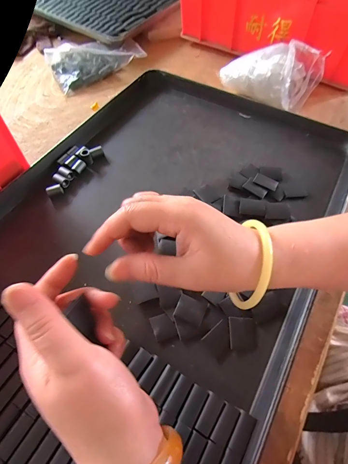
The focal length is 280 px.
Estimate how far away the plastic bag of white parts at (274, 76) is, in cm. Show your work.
Endpoints: (220, 69), (307, 98)
Physical size ≈ 15.3 cm
Apparent size = sqrt((307 - 220)^2 + (98 - 69)^2) = 92 px
Distance from the camera = focal length * physical size / apparent size = 280 * 15.3 / 92 = 46.6 cm
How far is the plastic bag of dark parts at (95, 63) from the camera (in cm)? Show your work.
Endpoints: (53, 76), (136, 42)
Physical size ≈ 18.0 cm
Apparent size = sqrt((136 - 53)^2 + (76 - 42)^2) = 90 px
Distance from the camera = focal length * physical size / apparent size = 280 * 18.0 / 90 = 56.0 cm
